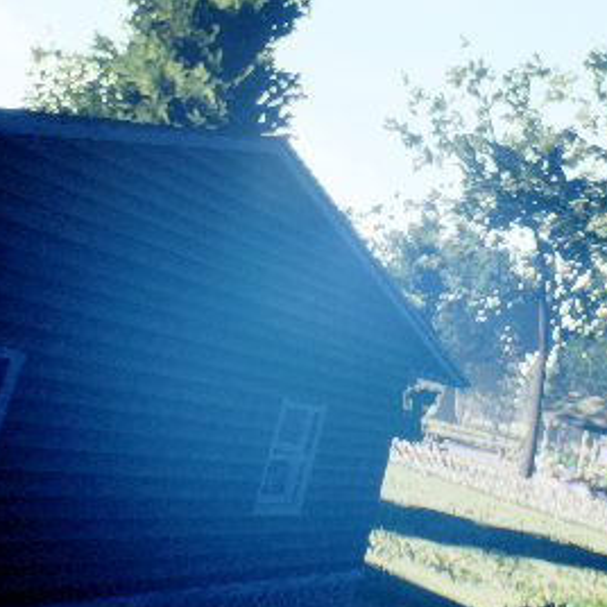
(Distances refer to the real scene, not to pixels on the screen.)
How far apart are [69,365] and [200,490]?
2.67 meters

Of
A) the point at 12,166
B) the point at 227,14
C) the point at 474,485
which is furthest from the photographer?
the point at 474,485

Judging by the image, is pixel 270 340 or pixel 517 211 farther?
pixel 517 211

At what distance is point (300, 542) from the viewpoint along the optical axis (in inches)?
452

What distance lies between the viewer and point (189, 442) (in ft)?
31.2

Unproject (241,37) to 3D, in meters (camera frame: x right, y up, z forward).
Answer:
(-2.09, 9.09, 24.06)

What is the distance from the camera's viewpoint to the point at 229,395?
390 inches

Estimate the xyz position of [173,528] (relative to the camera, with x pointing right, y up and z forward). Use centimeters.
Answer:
(-154, -269, 956)

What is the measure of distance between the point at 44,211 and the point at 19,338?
1.27 meters

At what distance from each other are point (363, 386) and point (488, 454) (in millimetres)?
61774

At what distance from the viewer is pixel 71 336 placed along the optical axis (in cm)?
805

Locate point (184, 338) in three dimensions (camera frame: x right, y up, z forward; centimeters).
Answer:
(-141, -37, 917)

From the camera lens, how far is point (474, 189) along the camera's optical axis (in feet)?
131

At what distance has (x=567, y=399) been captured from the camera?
1918 inches

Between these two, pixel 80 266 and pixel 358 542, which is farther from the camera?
pixel 358 542

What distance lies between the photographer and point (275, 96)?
77.5 feet

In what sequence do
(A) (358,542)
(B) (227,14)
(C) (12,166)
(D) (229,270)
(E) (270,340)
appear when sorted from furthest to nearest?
(B) (227,14) > (A) (358,542) > (E) (270,340) > (D) (229,270) > (C) (12,166)

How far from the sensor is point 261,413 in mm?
10405

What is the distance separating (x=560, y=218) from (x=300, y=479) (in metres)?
25.9

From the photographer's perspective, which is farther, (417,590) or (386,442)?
(417,590)

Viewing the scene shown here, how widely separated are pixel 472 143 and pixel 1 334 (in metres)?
31.1

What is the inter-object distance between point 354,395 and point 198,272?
3979 mm

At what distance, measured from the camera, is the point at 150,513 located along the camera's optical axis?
9.25 metres
